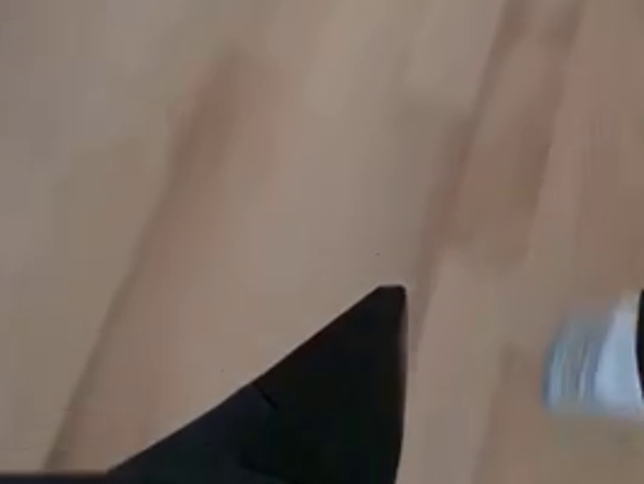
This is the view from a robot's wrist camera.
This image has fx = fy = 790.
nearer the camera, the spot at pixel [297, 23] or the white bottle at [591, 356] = white bottle at [591, 356]
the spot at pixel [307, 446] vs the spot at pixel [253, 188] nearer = spot at pixel [307, 446]
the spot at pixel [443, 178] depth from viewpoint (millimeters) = 421
